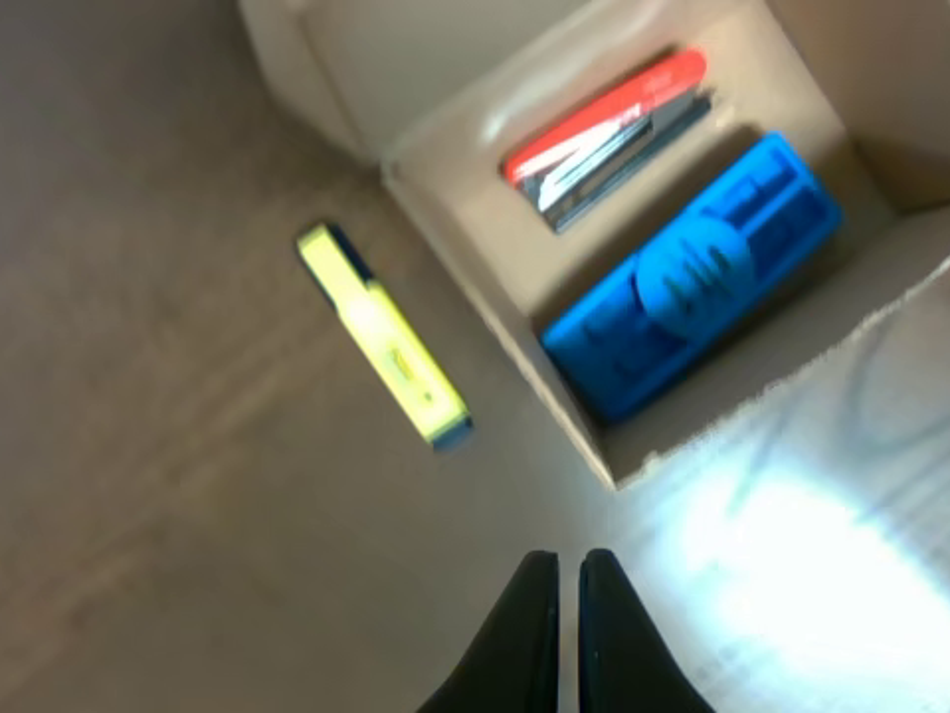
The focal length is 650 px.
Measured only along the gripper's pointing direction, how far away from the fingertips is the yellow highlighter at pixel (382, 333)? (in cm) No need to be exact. 21 cm
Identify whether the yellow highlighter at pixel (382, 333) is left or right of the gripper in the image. left
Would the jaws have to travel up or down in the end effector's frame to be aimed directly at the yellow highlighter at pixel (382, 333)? down
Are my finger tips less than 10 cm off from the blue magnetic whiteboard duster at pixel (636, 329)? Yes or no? no
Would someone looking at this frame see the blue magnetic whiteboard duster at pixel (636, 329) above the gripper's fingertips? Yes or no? yes
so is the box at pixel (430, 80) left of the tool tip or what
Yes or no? yes
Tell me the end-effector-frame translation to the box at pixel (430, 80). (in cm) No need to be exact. left 6 cm, then up 6 cm, then forward 26 cm
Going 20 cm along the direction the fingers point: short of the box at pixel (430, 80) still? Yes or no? yes
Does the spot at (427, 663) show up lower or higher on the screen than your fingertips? lower
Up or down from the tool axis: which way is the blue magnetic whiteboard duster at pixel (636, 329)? down
